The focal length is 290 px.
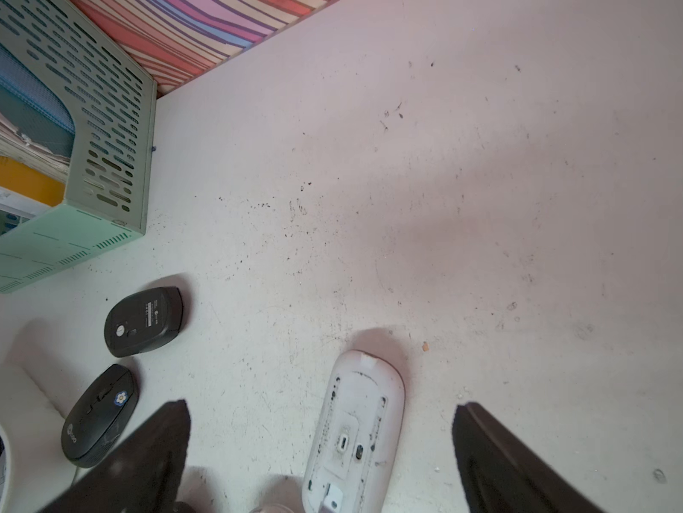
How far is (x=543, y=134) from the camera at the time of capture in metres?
0.227

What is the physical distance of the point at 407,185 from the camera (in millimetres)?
254

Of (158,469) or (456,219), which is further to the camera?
(456,219)

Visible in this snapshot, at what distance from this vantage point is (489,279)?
8.39 inches

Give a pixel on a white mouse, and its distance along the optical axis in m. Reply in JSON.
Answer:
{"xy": [354, 426], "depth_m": 0.193}

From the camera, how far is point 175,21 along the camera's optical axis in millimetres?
379

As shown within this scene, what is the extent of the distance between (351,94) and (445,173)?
13.6 centimetres

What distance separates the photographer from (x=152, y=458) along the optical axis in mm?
76

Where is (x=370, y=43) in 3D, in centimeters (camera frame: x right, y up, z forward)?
(3.1, 21.5, 31.2)

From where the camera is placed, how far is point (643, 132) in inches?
8.09

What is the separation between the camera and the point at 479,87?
0.838ft

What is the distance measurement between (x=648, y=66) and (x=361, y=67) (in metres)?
0.226

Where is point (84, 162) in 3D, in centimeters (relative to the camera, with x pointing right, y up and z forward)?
(-29.4, 10.0, 31.2)

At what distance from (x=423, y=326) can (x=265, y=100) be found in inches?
11.98

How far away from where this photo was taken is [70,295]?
0.384 metres

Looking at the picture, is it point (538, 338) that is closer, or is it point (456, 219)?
point (538, 338)

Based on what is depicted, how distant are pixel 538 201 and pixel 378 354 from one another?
0.157 m

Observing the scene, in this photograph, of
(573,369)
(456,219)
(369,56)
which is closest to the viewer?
(573,369)
